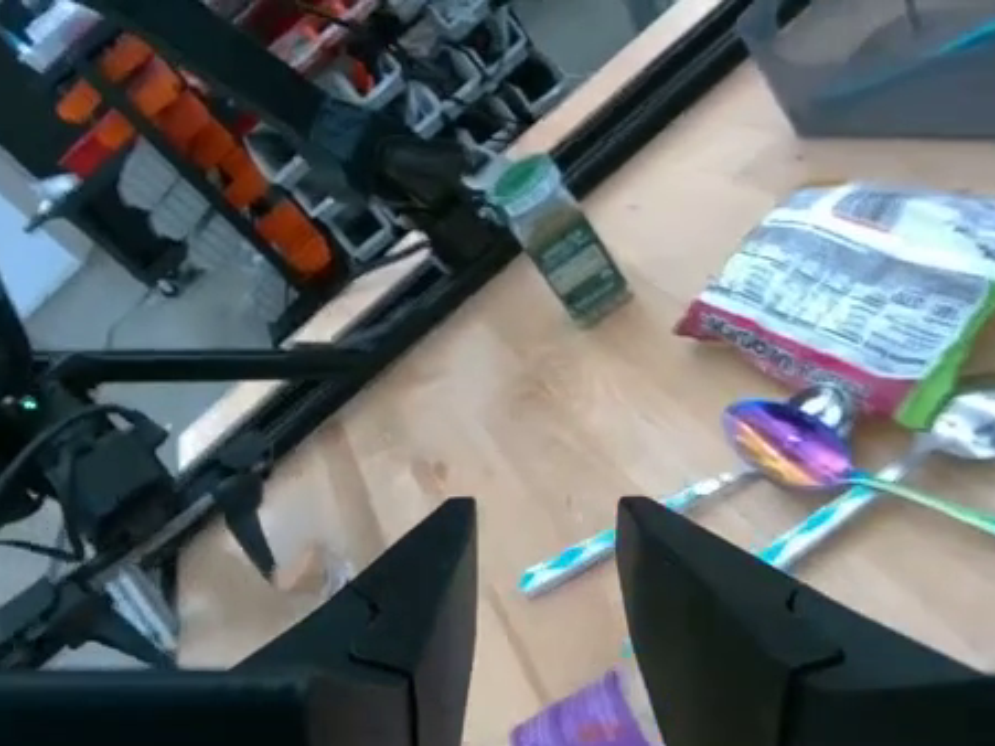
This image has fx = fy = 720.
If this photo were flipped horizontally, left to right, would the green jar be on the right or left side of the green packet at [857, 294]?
right
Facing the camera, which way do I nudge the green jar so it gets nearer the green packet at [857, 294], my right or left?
left
